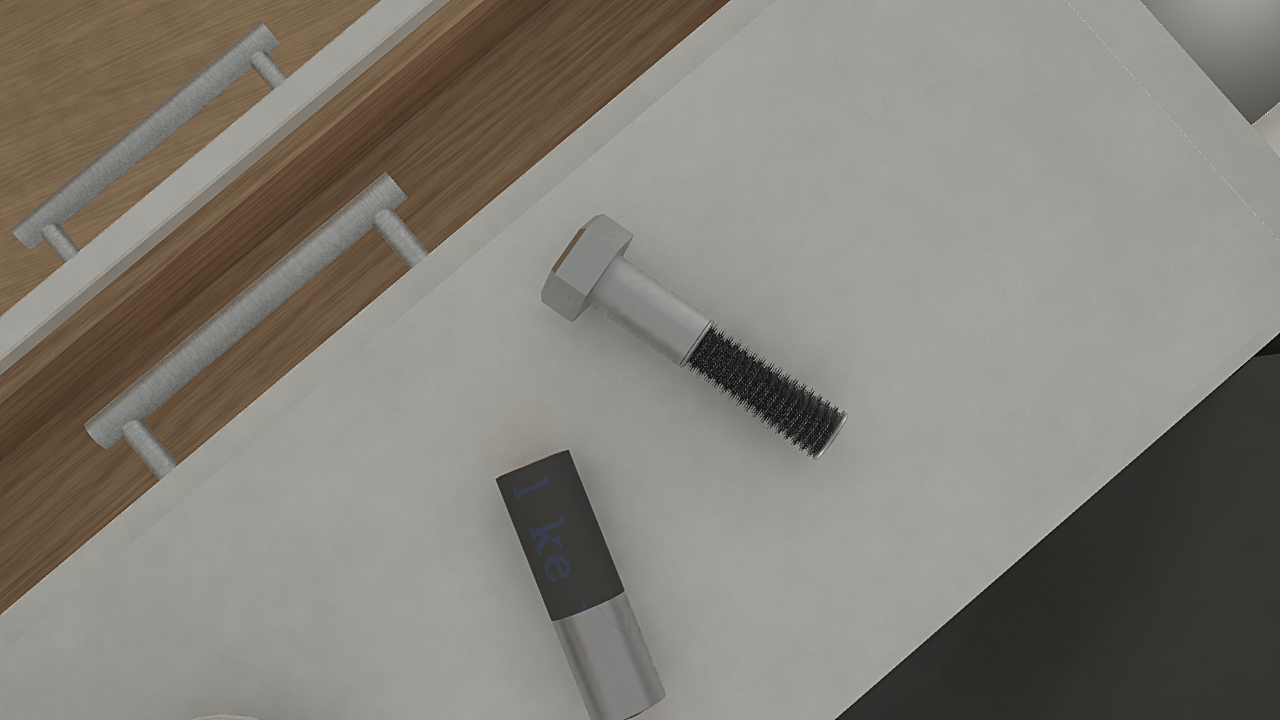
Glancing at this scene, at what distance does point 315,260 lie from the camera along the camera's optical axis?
0.452 metres

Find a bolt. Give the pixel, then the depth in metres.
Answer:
(681, 333), 0.381 metres

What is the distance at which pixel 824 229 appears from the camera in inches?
15.88

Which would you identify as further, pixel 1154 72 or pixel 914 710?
pixel 914 710

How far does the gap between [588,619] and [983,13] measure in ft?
0.651

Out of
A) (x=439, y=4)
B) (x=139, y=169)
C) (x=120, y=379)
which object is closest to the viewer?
(x=439, y=4)

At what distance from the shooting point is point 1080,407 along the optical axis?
1.313 feet

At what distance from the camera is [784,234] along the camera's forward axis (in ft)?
1.323

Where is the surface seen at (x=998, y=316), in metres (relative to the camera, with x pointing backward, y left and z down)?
(-0.402, -0.098, -0.012)

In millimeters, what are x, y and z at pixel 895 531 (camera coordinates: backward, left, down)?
(-398, -70, 47)

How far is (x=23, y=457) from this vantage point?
0.579 metres

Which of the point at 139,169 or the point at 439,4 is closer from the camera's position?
the point at 439,4

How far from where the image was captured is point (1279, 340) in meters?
0.740

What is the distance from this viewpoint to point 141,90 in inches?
67.74

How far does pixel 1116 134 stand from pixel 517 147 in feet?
0.843

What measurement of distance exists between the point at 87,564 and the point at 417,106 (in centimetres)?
23.9

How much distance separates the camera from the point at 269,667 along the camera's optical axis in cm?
39.6

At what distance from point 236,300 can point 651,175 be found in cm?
14.0
